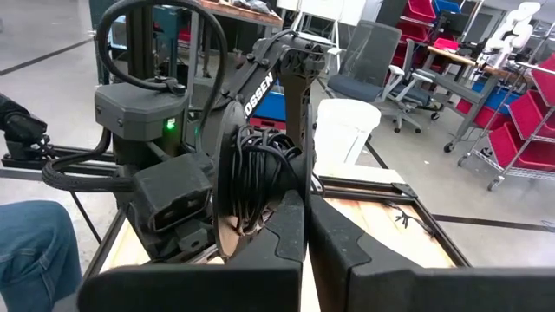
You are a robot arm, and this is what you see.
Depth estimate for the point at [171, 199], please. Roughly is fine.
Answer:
8 in
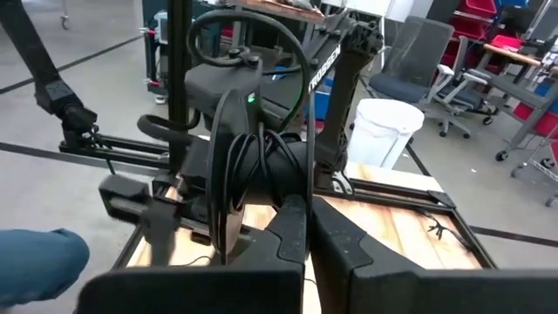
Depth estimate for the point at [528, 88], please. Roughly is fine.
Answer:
122 in
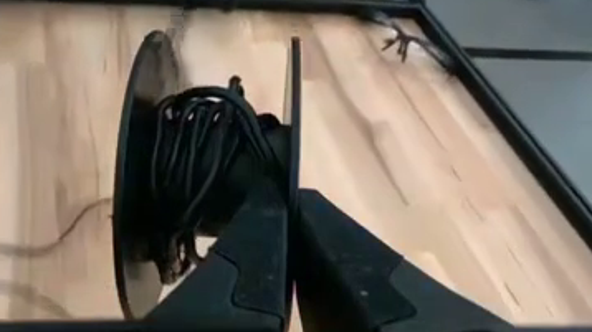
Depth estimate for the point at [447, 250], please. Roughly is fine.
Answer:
20 in
